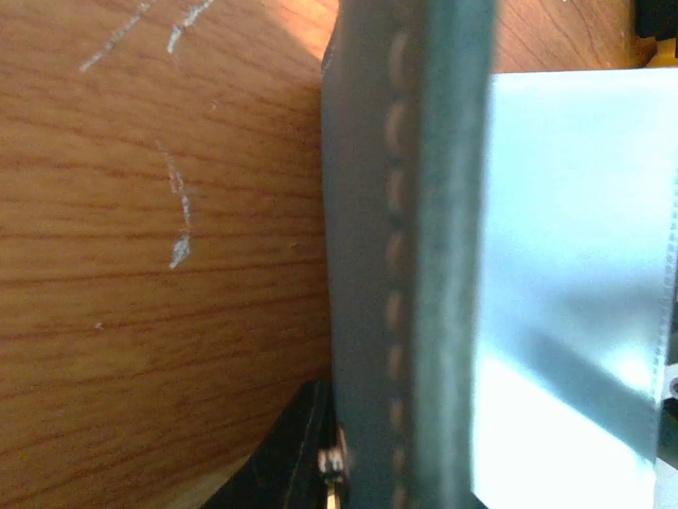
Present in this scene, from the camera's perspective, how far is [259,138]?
78 mm

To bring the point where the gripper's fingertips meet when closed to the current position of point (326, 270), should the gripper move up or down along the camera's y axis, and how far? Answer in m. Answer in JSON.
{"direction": "up", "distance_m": 0.031}

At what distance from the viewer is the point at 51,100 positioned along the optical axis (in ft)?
0.181

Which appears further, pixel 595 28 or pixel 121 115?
pixel 595 28

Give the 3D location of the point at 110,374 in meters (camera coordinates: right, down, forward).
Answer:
(-0.036, 0.019, 0.065)

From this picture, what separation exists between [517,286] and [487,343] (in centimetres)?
1.4

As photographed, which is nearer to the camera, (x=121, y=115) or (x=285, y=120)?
(x=121, y=115)

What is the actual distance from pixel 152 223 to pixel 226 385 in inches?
1.36

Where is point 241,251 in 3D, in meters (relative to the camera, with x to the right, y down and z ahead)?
(-0.018, -0.001, 0.079)

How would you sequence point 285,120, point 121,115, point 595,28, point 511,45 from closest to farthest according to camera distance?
1. point 121,115
2. point 285,120
3. point 511,45
4. point 595,28

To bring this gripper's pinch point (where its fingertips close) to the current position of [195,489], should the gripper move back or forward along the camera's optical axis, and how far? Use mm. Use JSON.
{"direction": "back", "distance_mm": 17}

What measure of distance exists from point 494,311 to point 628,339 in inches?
1.27

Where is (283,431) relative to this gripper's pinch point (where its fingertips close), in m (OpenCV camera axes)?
(-0.010, -0.006, -0.026)

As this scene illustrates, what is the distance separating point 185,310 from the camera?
7.3cm

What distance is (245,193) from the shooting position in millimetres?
78

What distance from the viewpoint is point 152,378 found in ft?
0.229

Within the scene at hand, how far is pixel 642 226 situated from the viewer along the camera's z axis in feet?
0.287

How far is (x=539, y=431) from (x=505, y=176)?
6.1 centimetres

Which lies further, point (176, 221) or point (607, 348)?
point (607, 348)

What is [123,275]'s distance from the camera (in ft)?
0.212

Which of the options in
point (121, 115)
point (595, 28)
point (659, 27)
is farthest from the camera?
point (659, 27)

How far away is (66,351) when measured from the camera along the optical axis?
2.37 inches

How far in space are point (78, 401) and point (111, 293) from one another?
0.017 m

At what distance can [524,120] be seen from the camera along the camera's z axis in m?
0.082

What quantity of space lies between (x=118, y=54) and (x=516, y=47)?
0.137 metres

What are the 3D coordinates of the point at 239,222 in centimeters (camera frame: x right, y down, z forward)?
(-1.8, -0.6, 7.8)

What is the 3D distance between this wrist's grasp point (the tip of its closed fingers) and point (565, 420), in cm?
5.3
